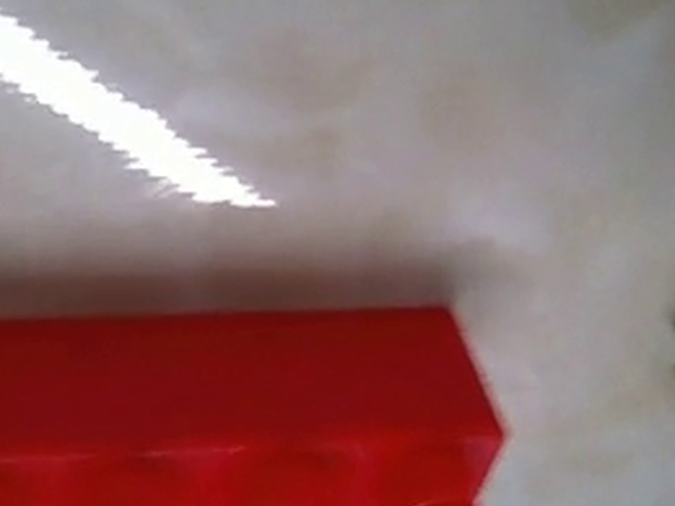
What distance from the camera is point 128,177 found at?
0.099 m

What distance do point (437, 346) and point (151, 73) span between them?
45mm

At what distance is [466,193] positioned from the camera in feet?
0.364

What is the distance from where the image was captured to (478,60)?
0.100 m

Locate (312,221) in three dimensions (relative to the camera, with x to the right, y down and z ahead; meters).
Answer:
(-0.003, -0.003, 0.109)

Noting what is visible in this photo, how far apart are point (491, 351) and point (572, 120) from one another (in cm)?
3.4

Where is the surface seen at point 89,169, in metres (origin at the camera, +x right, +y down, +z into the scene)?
(-0.024, -0.008, 0.098)

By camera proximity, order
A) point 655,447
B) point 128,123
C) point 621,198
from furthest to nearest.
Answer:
point 655,447
point 621,198
point 128,123

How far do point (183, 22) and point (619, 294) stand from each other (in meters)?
0.065

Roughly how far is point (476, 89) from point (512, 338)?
3.8 centimetres

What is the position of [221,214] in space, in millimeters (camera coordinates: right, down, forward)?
(-12, -4, 105)

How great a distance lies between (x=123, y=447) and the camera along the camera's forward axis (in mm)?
98

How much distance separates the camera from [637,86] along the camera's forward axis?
0.350 ft

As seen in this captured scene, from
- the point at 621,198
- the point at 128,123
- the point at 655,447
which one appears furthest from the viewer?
the point at 655,447

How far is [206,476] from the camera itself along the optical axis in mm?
103

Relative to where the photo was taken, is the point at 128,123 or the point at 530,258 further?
the point at 530,258

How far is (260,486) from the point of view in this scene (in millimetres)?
105

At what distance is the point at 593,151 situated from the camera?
4.37 inches

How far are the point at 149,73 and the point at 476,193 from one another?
38 millimetres

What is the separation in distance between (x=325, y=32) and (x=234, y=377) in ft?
0.121

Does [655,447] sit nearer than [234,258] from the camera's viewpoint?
No

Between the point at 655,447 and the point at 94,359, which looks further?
the point at 655,447

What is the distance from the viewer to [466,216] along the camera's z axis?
113mm
